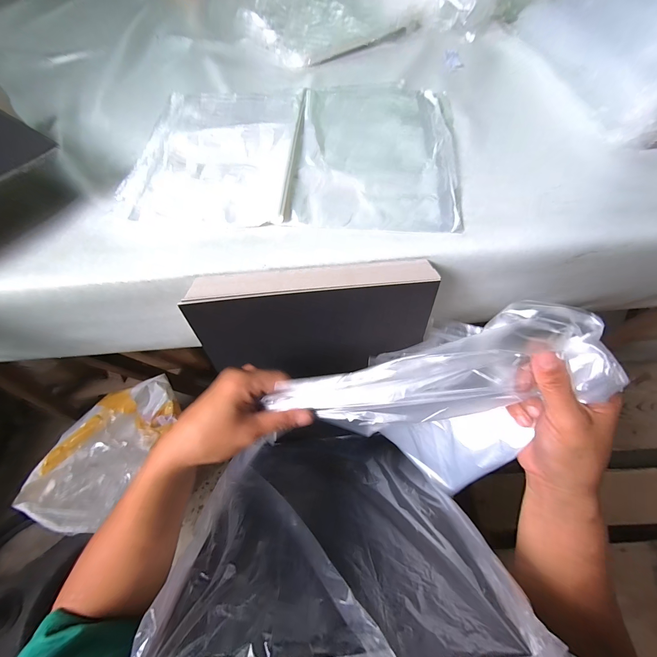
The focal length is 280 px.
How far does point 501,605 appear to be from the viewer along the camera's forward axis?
0.199m

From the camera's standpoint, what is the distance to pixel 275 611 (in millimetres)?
201

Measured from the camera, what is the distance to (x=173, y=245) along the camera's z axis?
0.323 metres

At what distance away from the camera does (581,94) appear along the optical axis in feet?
1.377

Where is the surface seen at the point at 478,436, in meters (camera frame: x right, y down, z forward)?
(0.142, 0.102, 0.268)

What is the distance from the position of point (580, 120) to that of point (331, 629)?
660mm

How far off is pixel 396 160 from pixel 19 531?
4.692ft

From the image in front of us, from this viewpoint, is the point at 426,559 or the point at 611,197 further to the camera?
the point at 611,197

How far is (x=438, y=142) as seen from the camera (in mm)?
389

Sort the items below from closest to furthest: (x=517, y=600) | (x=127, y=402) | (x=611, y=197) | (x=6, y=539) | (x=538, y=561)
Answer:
(x=517, y=600)
(x=538, y=561)
(x=611, y=197)
(x=127, y=402)
(x=6, y=539)

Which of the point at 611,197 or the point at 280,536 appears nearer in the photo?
the point at 280,536

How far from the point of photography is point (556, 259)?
0.326 m

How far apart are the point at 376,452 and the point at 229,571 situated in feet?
0.846

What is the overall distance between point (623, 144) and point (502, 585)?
0.535 meters

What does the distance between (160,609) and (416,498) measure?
0.252 metres

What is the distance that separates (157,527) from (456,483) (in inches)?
11.83

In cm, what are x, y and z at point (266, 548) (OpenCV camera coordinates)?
(-5.4, 19.1, 24.7)

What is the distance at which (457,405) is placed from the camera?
23.3 centimetres

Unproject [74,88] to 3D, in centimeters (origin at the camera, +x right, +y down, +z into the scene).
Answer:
(-47.3, -44.7, 52.8)

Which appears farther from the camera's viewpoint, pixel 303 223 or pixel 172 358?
pixel 172 358

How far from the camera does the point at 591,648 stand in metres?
0.209

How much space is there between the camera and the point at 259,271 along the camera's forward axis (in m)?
0.304

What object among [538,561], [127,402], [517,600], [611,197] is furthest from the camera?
[127,402]
